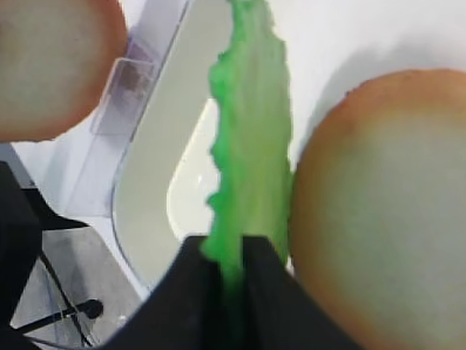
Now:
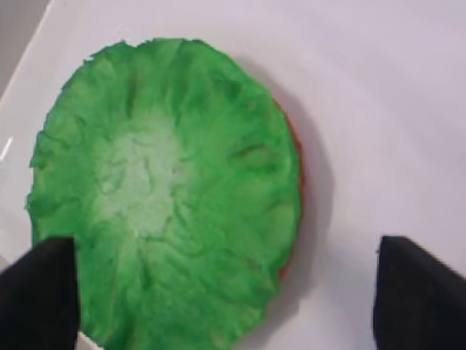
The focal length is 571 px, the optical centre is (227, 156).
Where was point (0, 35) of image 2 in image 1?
[204, 36]
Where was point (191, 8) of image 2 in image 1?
out of view
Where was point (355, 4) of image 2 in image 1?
out of view
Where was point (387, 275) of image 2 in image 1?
on the gripper
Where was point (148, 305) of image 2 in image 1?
out of view
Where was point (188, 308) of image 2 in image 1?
out of view
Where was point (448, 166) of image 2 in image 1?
out of view
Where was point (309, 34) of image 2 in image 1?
out of view
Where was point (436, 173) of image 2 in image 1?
out of view
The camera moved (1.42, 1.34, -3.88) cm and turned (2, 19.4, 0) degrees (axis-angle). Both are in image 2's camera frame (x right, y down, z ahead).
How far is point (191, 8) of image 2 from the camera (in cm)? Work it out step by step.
Match in image 1: out of view, so can't triangulate
Estimated depth ≈ 23.9 cm
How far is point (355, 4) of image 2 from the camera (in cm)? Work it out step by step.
Match in image 1: out of view, so can't triangulate
Estimated depth ≈ 20.9 cm
